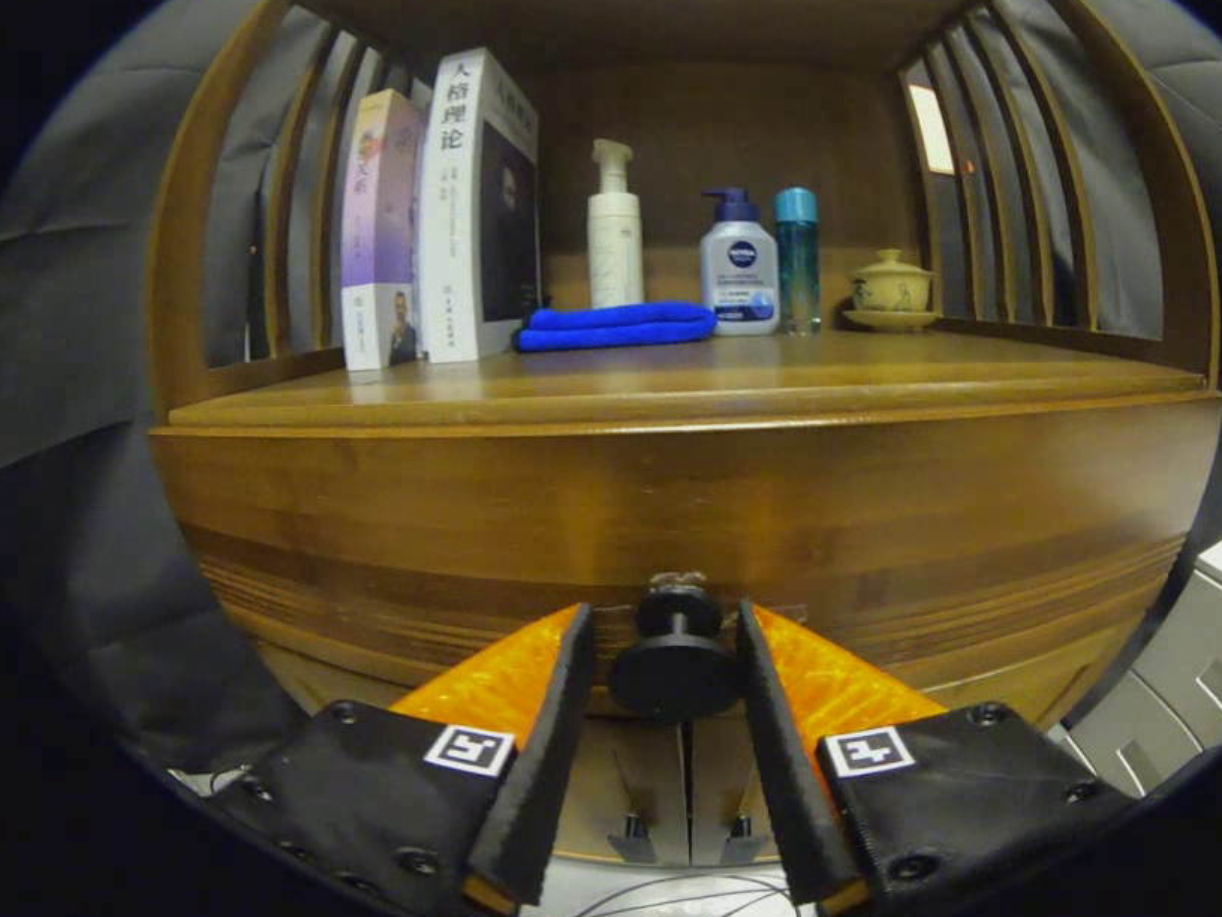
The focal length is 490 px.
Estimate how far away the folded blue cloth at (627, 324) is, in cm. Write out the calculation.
True size ≈ 12.8 cm
Opposite edges: (520, 332), (716, 319)
Apparent size = √((716 − 520)² + (332 − 319)²) = 196 px
Distance from the camera = focal length × true size ÷ apparent size = 490 × 12.8 ÷ 196 = 32.0 cm
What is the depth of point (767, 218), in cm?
44.0
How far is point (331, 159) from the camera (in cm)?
24.3
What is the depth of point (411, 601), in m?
0.15
